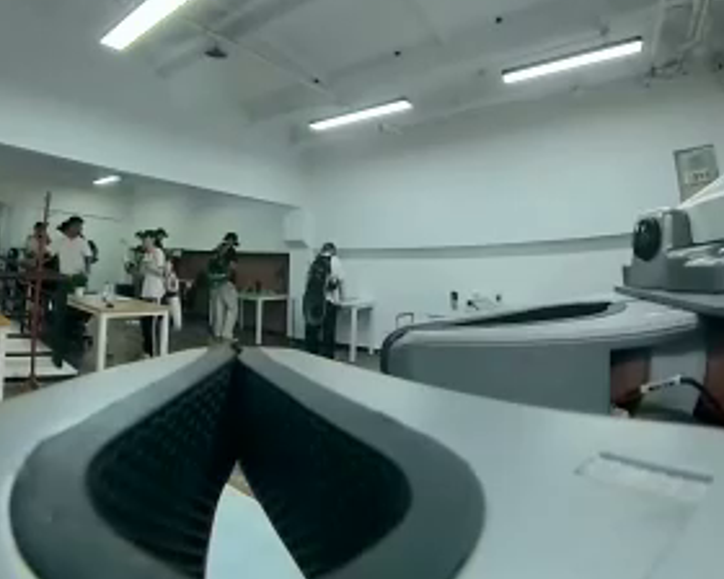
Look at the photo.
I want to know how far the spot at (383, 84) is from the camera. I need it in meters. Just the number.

3.9

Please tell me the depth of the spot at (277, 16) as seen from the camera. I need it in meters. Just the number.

2.7

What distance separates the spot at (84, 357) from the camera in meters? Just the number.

3.6

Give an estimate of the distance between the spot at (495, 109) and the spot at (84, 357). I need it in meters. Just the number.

5.6

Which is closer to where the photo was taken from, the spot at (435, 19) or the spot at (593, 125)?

spot at (435, 19)

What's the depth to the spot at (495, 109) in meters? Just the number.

4.6

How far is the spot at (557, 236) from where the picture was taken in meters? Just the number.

4.5

